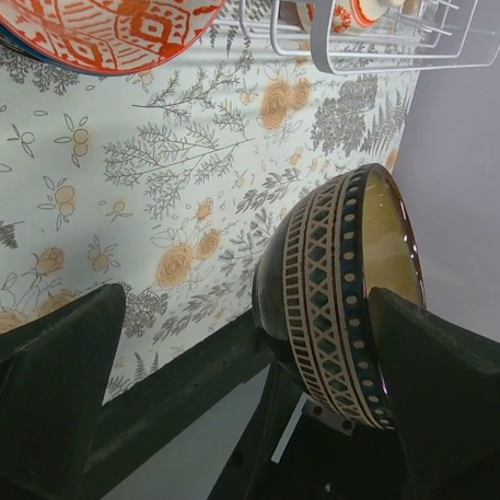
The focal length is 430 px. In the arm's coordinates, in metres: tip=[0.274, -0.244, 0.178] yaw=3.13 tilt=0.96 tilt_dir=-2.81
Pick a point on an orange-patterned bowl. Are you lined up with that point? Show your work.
Orange-patterned bowl: at (115, 24)
Where the gripper would land, going straight down: (10, 174)
Offset right in the image ≈ 0.031 m
Offset up in the image ≈ 0.074 m
Image right, in the arm's axes = (cos(yaw), sin(yaw)) = (cos(3.13), sin(3.13)) = (-1.000, 0.012)
Image up, in the arm's axes = (-sin(yaw), cos(yaw)) = (-0.012, -1.000)
Move = offset right · image right + offset up · image up = 0.031 · (-1.000, 0.012) + 0.074 · (-0.012, -1.000) = (-0.032, -0.074) m
Goal = tip + move = (0.274, -0.244) + (-0.032, -0.074) = (0.242, -0.318) m
Distance to move = √((-0.032)² + (-0.074)²) = 0.081 m
Lined up (within 0.02 m)? 0.081 ≥ 0.02, so no
